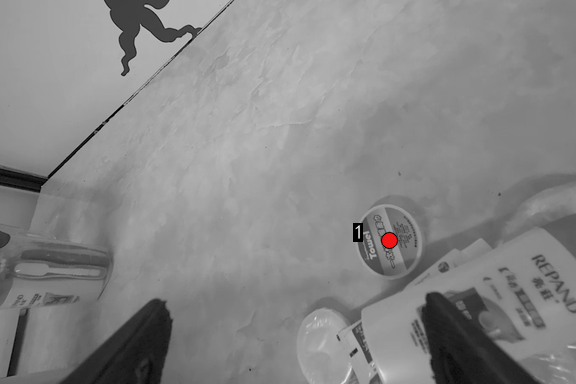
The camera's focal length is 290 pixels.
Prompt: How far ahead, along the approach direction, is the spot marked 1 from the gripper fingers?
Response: The spot marked 1 is 9.4 cm ahead.

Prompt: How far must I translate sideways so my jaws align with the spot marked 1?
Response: Looks like 6.6 cm to the right.

